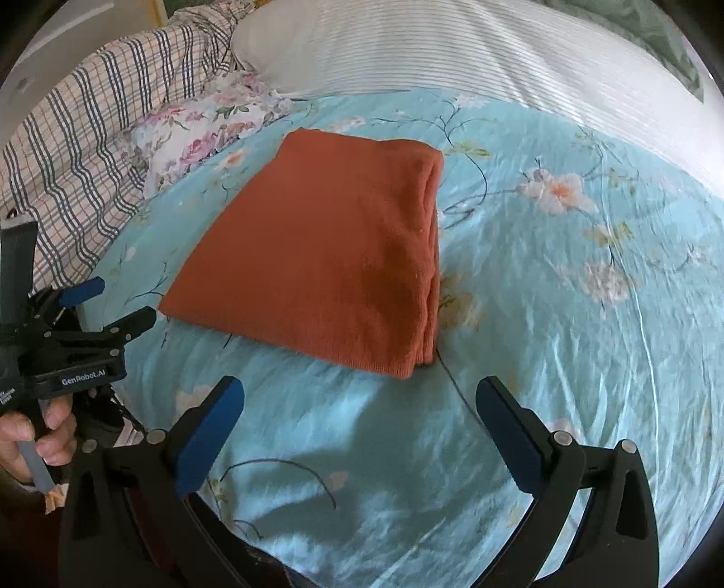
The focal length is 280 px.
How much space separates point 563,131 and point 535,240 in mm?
305

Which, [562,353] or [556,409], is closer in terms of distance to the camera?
[556,409]

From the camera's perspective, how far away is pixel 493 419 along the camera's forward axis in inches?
3.42

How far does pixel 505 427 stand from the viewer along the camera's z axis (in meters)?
0.078

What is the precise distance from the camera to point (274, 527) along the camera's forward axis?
11.7 centimetres

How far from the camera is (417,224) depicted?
0.203 meters

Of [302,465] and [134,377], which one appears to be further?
[134,377]

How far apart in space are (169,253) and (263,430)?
0.956 feet

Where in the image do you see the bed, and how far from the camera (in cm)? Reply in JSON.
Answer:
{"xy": [566, 317], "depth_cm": 14.7}

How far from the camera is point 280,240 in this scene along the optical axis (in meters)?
0.219

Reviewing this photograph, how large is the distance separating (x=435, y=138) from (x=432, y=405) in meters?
0.372

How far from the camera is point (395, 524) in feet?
0.330

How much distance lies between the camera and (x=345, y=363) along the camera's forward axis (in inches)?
6.22

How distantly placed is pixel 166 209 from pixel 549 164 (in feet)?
2.074

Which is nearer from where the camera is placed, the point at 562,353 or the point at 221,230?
the point at 562,353

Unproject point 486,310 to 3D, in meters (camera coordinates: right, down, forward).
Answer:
(0.087, 0.008, 0.177)

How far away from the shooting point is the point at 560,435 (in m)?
0.061

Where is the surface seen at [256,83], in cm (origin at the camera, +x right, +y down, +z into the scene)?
(-29.5, -61.1, 58.0)
